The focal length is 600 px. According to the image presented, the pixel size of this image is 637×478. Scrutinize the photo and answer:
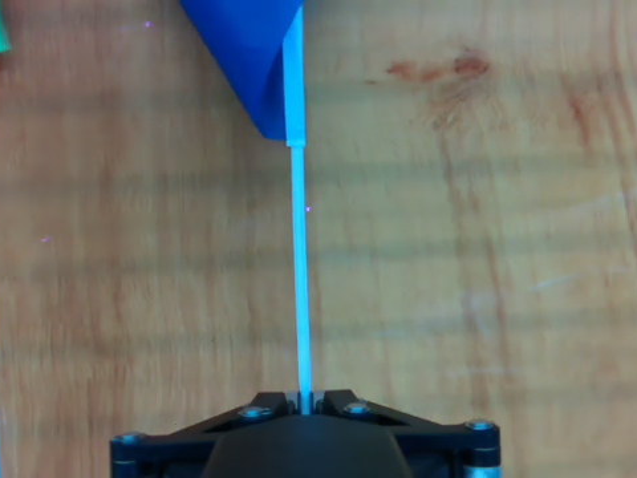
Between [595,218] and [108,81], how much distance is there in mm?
255

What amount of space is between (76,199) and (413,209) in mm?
168

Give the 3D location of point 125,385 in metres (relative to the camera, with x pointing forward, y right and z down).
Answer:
(0.302, -0.098, 0.074)

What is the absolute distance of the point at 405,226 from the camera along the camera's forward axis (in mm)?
307

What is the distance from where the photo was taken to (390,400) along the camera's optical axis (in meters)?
0.31

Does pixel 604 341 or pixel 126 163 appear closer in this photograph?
pixel 126 163

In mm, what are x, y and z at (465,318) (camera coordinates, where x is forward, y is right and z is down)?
(313, 76, 41)

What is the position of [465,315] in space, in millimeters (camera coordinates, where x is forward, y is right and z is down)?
(313, 76, 40)

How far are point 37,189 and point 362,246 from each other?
0.16 m

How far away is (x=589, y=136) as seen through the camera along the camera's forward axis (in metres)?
0.31

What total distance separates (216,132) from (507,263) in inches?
6.41

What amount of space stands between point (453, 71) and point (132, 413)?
23.7 cm

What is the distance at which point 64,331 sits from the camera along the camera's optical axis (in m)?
0.30

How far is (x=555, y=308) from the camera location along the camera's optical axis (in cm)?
31.7

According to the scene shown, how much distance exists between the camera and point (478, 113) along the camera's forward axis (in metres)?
0.30

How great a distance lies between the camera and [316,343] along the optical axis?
308 millimetres

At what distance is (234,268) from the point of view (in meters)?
0.30

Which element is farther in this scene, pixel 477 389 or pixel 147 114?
pixel 477 389

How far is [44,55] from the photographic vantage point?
0.939ft

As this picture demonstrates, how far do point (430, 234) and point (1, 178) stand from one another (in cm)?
21.3
